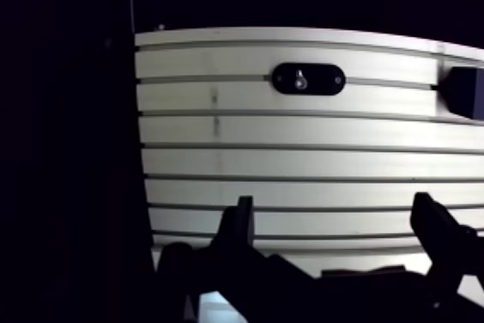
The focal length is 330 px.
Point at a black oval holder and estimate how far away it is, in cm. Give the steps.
Position in the image: (322, 80)
Opposite edges: (269, 79), (346, 79)
Span in pixels = 346 - 269 = 77 px
Real span ≈ 10.8 cm
Depth = focal length * real span / span in pixels = 330 * 10.8 / 77 = 46.3 cm
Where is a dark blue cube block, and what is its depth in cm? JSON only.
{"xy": [480, 93], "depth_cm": 39.2}
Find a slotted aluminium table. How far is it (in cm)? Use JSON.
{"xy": [343, 163], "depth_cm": 49.6}
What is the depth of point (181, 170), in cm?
49.8
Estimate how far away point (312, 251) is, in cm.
53.6
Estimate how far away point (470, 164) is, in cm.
49.6
